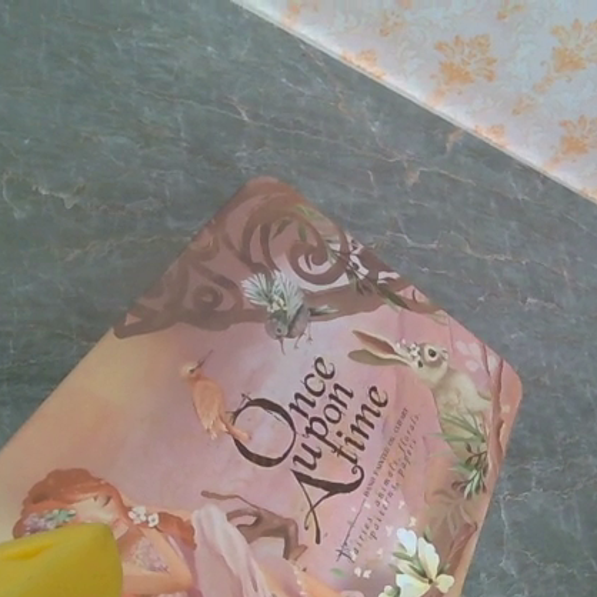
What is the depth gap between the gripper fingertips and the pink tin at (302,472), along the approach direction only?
111 millimeters
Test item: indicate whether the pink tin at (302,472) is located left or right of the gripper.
Left
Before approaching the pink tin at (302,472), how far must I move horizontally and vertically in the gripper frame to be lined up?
Left by 28 millimeters and down by 72 millimeters
